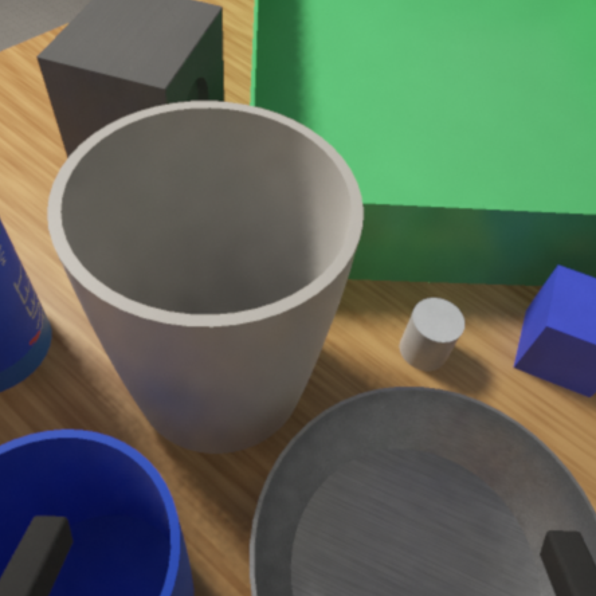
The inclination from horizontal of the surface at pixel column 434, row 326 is 0 degrees.
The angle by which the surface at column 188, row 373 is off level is 87 degrees.
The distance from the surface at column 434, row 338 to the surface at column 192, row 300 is 11.9 centimeters.
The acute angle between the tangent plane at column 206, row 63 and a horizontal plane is 90 degrees.
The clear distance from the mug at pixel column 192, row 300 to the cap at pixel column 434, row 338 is 4.8 centimeters.
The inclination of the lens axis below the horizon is 54 degrees.
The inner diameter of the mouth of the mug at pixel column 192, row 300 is 9.0 centimeters.
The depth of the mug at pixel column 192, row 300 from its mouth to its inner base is 11.5 centimeters.
